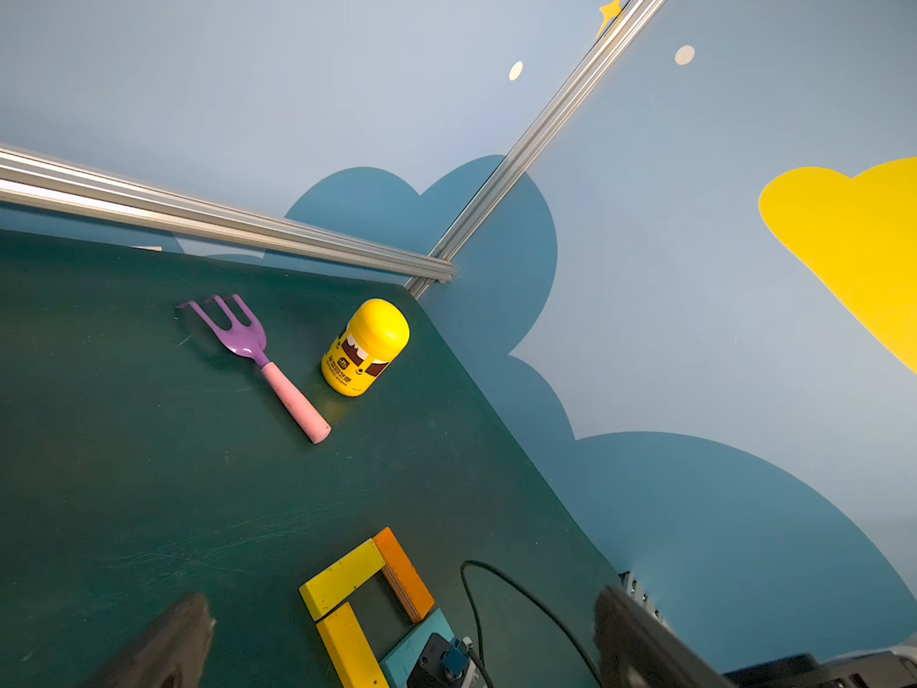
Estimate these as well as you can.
Is the yellow jar small enough across to fit a 89 millimetres opening? True or false? -> true
Determine the length of the yellow jar. In millimetres, please. -> It measures roughly 123 millimetres.
In terms of depth, which comes first from the camera: the orange block seen at (398, 570) or the yellow jar? -> It's the orange block.
